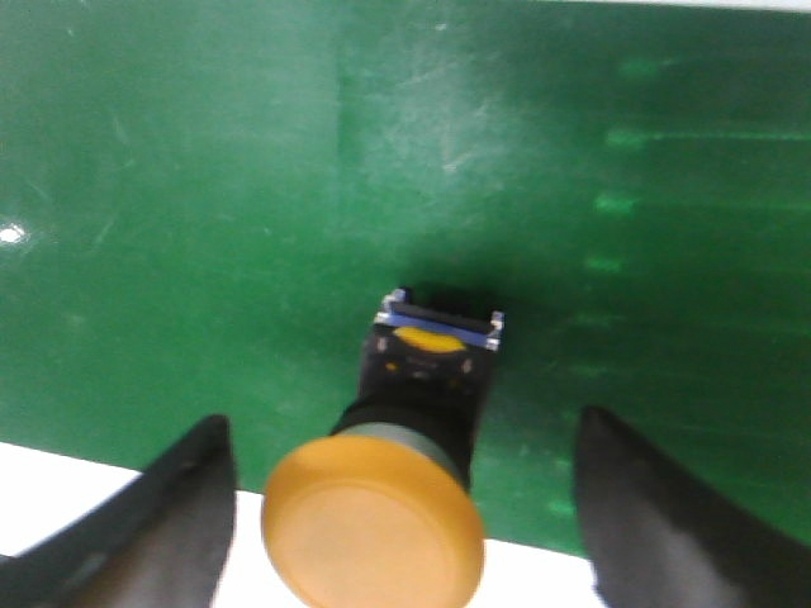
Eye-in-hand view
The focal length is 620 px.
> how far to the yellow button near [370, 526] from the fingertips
17 millimetres
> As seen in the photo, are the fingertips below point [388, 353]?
yes
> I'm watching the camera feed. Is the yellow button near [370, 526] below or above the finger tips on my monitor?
below
